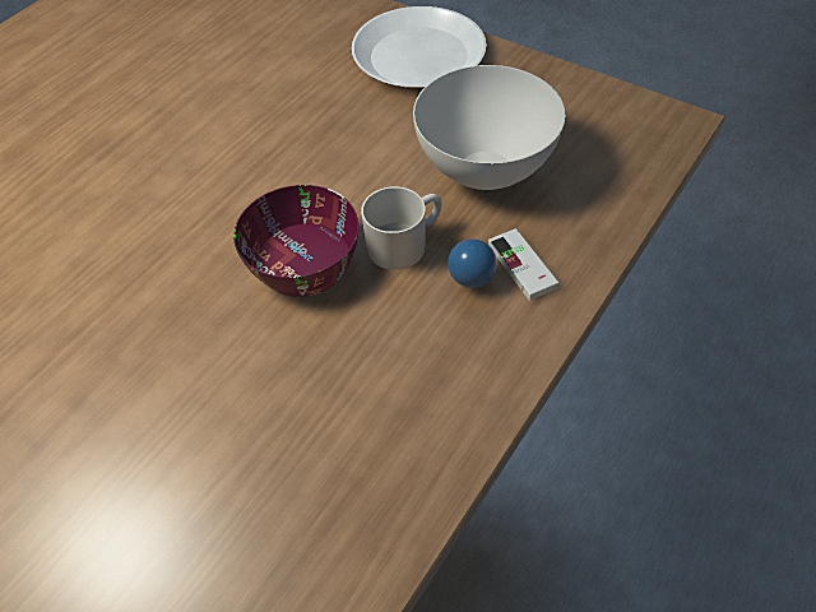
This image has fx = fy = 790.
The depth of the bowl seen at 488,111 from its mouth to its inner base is 0.10 m.
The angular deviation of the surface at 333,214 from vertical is 20°.
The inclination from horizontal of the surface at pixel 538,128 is 58°.
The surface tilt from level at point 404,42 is 0°.
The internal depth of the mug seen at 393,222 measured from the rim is 0.06 m.
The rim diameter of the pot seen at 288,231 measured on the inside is 0.14 m.
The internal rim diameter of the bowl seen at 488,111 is 0.18 m.
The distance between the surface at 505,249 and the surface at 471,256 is 0.08 m.
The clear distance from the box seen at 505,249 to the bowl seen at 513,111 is 0.05 m.
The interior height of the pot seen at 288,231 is 0.05 m.
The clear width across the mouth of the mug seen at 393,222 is 0.07 m.
